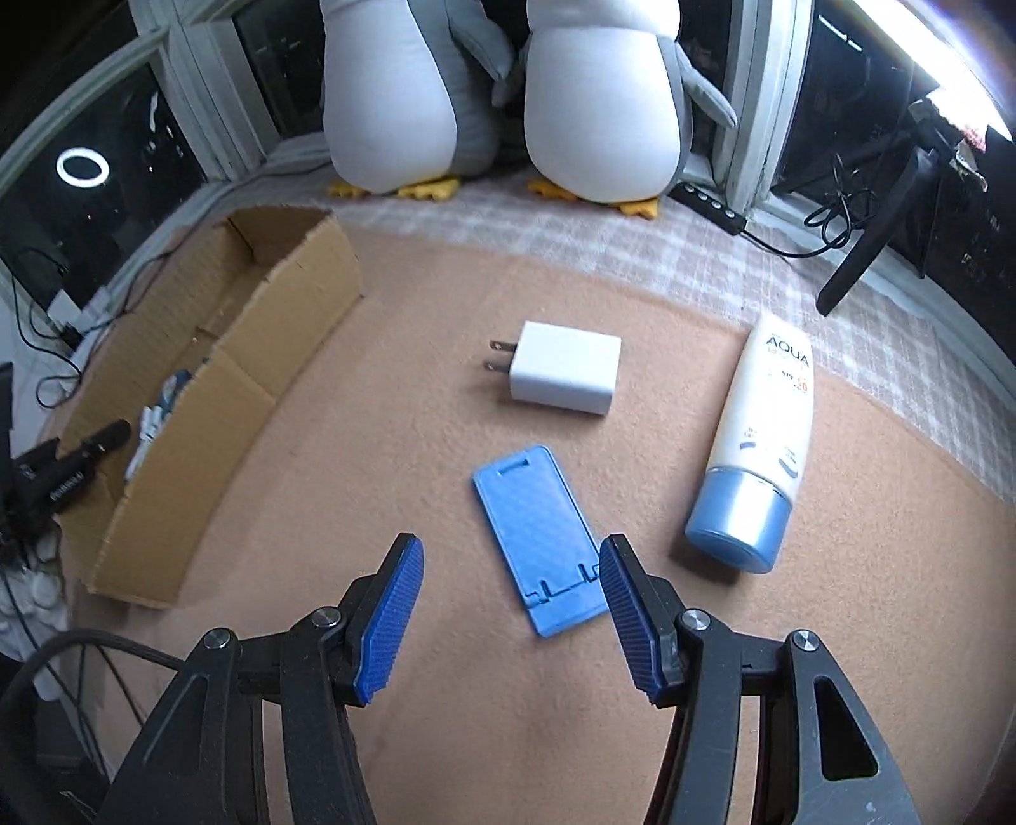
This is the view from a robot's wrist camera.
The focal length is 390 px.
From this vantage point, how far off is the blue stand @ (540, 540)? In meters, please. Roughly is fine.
0.16
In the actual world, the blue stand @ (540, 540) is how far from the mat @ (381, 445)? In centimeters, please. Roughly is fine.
9
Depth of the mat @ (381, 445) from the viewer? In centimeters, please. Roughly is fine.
19
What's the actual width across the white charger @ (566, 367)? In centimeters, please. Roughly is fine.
4
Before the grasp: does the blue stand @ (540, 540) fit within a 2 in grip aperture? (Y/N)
Y
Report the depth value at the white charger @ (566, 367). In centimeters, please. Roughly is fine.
17
